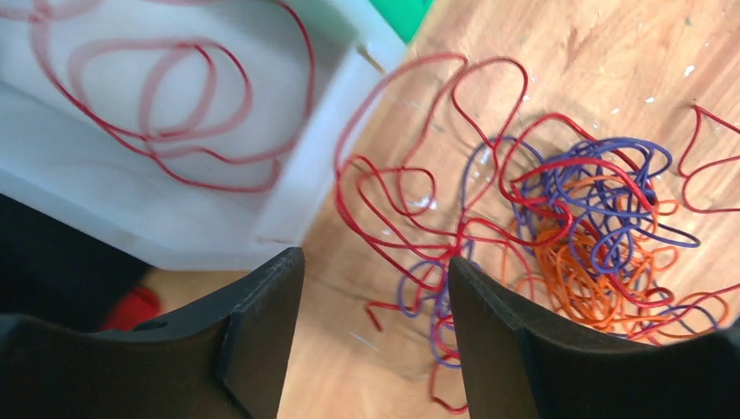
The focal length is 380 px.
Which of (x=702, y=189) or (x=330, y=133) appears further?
(x=702, y=189)

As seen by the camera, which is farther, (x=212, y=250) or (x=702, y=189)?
(x=702, y=189)

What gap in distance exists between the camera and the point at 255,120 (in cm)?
19.6

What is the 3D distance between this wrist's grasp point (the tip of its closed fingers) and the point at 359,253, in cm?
7.2

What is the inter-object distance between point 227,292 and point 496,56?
0.180 metres

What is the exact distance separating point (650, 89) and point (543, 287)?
0.426 ft

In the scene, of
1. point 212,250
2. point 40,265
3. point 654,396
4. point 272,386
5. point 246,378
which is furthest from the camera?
point 40,265

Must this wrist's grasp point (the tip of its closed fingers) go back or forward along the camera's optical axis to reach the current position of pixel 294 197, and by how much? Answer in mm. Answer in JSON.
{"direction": "forward", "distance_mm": 20}

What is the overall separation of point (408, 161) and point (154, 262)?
133 mm

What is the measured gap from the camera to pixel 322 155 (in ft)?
0.551

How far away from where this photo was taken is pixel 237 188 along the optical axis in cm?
20.3

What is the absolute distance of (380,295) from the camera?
0.746ft

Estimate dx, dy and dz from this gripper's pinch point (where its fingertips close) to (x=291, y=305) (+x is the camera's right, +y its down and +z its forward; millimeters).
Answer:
(-29, 14, -18)

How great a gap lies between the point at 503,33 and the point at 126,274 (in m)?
0.230

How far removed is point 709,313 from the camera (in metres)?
0.248

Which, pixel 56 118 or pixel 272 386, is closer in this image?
pixel 272 386

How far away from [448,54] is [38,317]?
0.775 feet

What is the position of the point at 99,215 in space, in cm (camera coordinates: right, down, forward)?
(-9.4, 0.1, 12.7)

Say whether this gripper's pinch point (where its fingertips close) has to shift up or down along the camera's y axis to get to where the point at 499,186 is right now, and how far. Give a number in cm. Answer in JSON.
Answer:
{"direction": "up", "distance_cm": 3.3}

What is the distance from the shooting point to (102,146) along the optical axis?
0.566 ft

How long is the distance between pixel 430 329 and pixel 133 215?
173 mm

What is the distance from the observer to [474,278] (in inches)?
4.49

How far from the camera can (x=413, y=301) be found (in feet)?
0.754

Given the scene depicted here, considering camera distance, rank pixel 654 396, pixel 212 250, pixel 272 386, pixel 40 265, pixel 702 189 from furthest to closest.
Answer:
pixel 702 189, pixel 40 265, pixel 212 250, pixel 272 386, pixel 654 396

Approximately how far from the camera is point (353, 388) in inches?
9.47

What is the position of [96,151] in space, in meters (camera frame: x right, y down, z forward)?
(-0.125, -0.028, 0.166)

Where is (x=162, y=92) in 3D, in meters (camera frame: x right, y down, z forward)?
(-0.108, -0.061, 0.189)
